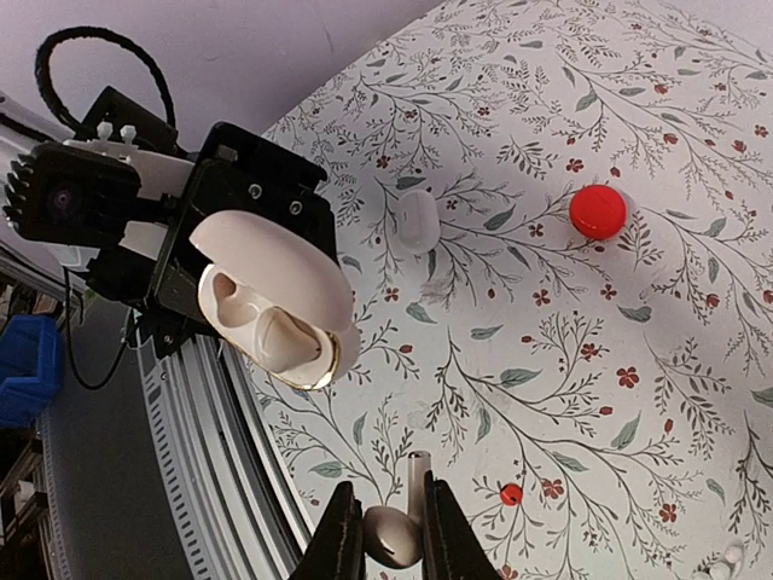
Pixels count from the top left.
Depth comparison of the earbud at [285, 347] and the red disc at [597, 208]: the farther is the red disc.
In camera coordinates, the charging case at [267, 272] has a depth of 3.8 in.
